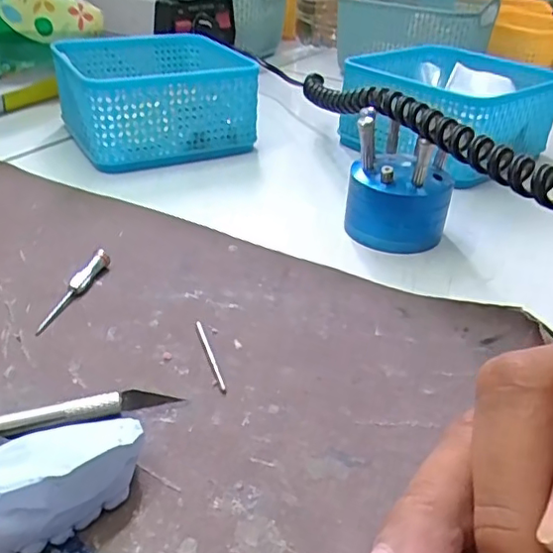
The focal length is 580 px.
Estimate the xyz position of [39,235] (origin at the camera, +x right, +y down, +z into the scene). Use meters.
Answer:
(-0.133, -0.023, 0.327)

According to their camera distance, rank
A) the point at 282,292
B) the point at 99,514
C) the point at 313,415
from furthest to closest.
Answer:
the point at 282,292
the point at 313,415
the point at 99,514

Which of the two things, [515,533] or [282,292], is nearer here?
[515,533]

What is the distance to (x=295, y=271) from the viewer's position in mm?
303

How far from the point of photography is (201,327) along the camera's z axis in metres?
0.258

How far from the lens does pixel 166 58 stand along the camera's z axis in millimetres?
511

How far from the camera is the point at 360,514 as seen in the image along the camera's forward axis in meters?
0.184

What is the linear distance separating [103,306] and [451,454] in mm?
193

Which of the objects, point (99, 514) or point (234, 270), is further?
point (234, 270)

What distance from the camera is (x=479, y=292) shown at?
0.315m

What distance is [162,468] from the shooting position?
0.195 metres

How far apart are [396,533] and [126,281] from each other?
0.212 metres

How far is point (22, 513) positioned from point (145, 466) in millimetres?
45

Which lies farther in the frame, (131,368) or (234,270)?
(234,270)

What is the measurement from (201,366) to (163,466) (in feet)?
0.166

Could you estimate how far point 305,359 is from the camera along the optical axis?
24.4 cm

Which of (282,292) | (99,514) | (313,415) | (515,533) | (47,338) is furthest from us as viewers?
(282,292)

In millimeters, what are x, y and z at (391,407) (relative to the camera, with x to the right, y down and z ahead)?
(44, 51, 224)

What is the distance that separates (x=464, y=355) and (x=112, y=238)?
7.70 inches

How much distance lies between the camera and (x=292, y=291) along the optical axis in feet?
0.941

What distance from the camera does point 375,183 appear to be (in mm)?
325

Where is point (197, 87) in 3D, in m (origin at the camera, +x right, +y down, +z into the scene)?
(-0.055, -0.131, 0.404)

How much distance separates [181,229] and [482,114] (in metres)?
0.208
